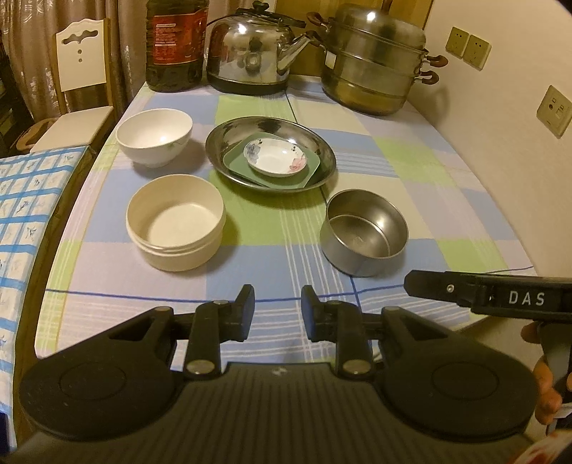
Give me the range from the camera to pixel x=336, y=126.
[A] 111.0cm [B] 56.5cm [C] 28.8cm
Answer:
[B]
How far from the camera would you say pixel x=321, y=22 is?
[A] 28.3cm [B] 55.2cm [C] 14.5cm [D] 107.9cm
Answer:
[B]
What depth would a depth sensor at the camera report for pixel x=371, y=333?
[A] 84.2cm [B] 9.2cm [C] 19.2cm [D] 40.2cm
Answer:
[B]
How far into the scene is pixel x=226, y=328, counting from the camera?
[A] 9.3cm [B] 17.0cm
Answer:
[A]
I'd like the distance from the camera to pixel x=385, y=205.
[A] 35.3cm [B] 17.1cm [C] 8.3cm [D] 4.0cm
Answer:
[A]
What's the additional depth of pixel x=197, y=127 compared with pixel x=173, y=242?
[A] 25.1cm [B] 17.8cm
Answer:
[B]
What's the distance between pixel x=336, y=126 and pixel x=197, y=127?
[A] 20.8cm [B] 30.3cm [C] 44.3cm [D] 64.8cm
Answer:
[B]
